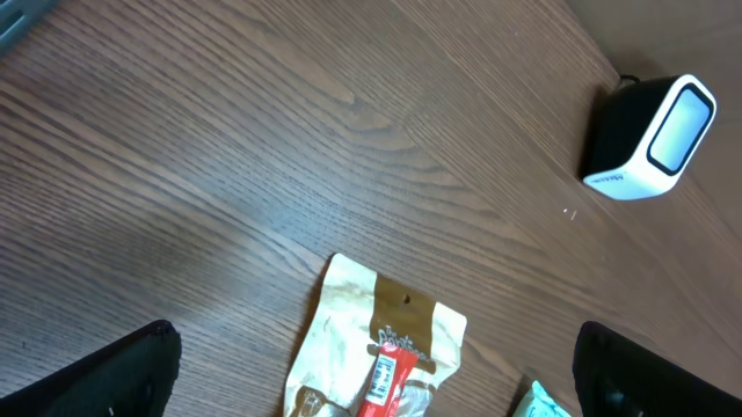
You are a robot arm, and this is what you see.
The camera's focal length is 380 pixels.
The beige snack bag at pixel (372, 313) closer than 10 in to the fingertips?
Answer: Yes
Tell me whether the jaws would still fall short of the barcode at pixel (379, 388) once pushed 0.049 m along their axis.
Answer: Yes
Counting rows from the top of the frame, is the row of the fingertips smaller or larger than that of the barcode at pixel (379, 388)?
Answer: Smaller
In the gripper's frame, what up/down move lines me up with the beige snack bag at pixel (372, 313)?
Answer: Down: 4.9 in
